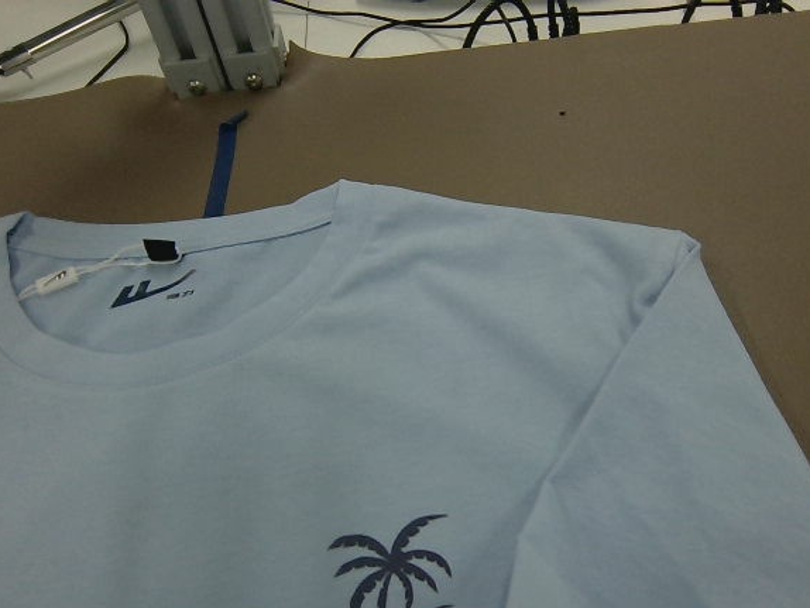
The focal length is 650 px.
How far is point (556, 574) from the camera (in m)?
0.21
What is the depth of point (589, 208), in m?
0.31
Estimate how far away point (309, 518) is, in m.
0.23
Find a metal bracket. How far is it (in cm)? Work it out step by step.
Position in the image: (216, 45)
Edges: (158, 48), (285, 48)
Size in pixels = 285 - 158 = 127 px
True size: about 6.9 cm
Depth = focal length * true size / size in pixels = 650 * 6.9 / 127 = 35.3 cm
